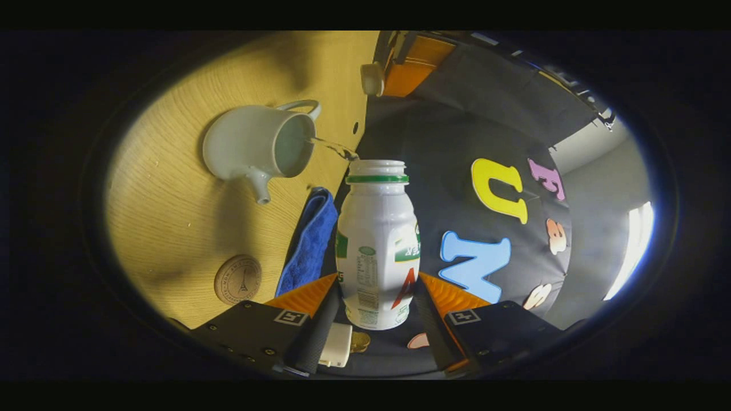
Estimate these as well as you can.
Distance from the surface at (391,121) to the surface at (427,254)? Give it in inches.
23.2 in
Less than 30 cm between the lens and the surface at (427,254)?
No
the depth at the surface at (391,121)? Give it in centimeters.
57.7 cm
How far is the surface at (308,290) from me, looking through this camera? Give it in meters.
0.108 m
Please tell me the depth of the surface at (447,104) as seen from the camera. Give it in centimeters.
50.3 cm
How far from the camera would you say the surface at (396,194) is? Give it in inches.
4.0 in
